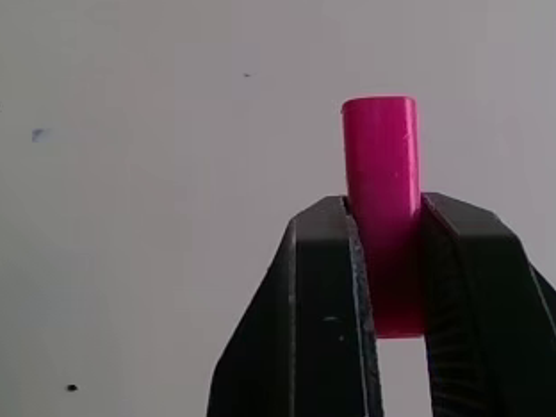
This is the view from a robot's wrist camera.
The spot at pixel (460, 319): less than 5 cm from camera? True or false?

False

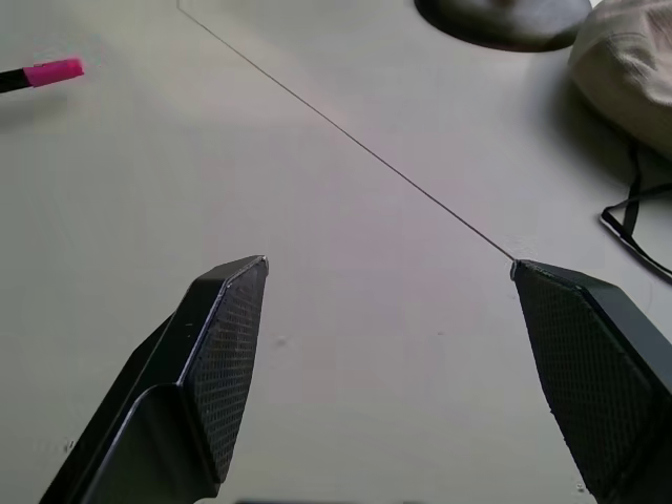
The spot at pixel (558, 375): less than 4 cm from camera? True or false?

False

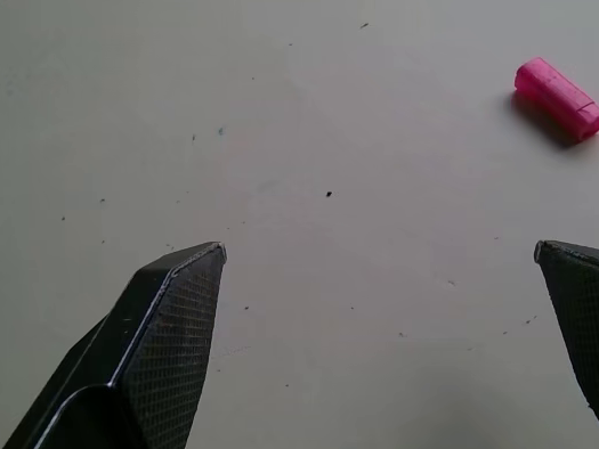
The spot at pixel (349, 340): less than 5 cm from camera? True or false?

False

